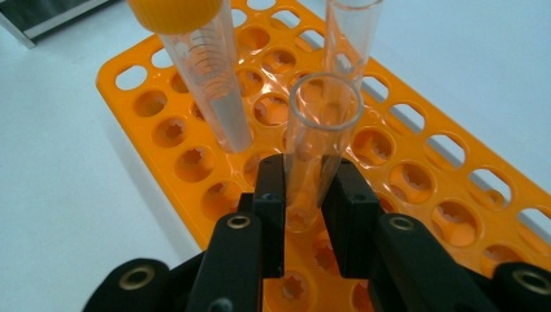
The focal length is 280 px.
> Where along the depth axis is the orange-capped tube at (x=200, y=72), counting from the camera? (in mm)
The camera sees the orange-capped tube at (x=200, y=72) at a depth of 78 millimetres.
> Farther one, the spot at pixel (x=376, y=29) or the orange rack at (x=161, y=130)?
Between the orange rack at (x=161, y=130) and the spot at pixel (x=376, y=29), the one that lies farther from the camera is the spot at pixel (x=376, y=29).
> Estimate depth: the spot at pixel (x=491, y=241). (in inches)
The distance from the camera to the spot at pixel (x=491, y=241) is 4.3 inches.
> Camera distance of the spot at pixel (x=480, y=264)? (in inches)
Along the camera's viewing axis, the spot at pixel (x=480, y=264) is 4.0 inches out.
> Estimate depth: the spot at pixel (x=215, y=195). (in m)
From the lens, the spot at pixel (x=215, y=195) is about 0.123 metres away.
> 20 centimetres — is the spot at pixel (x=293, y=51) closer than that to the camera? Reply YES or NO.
YES.
